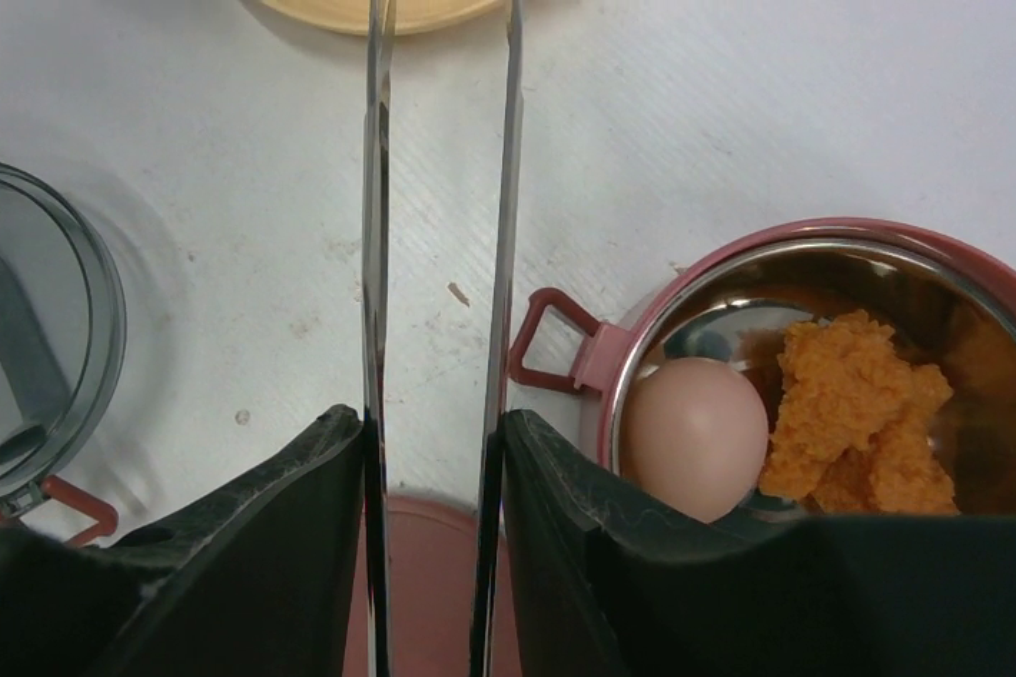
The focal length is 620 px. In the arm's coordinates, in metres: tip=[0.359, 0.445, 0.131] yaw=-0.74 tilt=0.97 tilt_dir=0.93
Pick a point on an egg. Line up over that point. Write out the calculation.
Egg: at (694, 447)
Where the gripper would land: (473, 410)
Error right in the image ~ 0.077 m
Error up in the image ~ -0.012 m
Image right, in the arm's axes = (cos(yaw), sin(yaw)) = (cos(-0.74), sin(-0.74)) = (0.738, -0.674)
Image up, in the arm's axes = (-sin(yaw), cos(yaw)) = (0.674, 0.738)
Move = error right * image right + error up * image up = 0.077 * (0.738, -0.674) + (-0.012) * (0.674, 0.738) = (0.049, -0.061) m
Target = tip + move = (0.359, 0.445) + (0.049, -0.061) = (0.408, 0.384) m
Length of the move = sqrt(0.049**2 + (-0.061)**2) = 0.078 m
Lined up before the move (within 0.02 m)? 0.078 >= 0.02, so no
